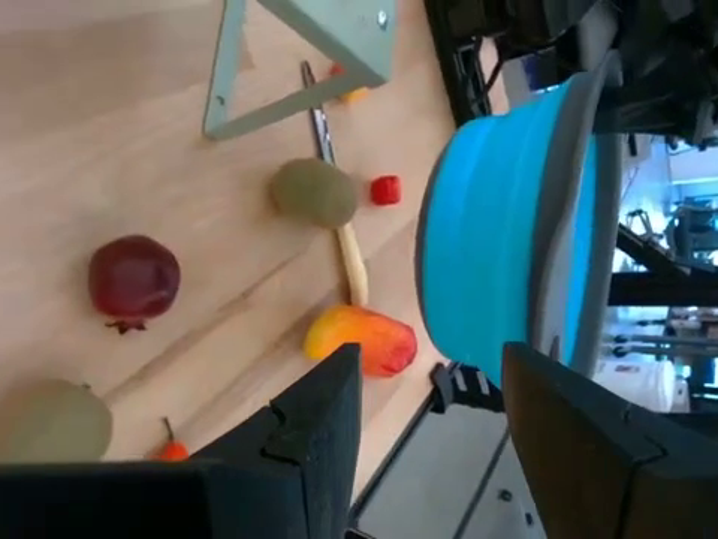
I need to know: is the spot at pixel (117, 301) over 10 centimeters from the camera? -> Yes
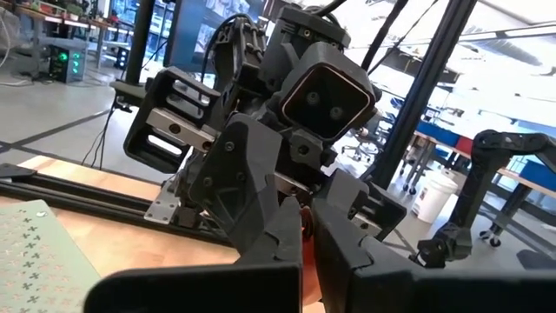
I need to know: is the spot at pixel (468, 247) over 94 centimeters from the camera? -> No
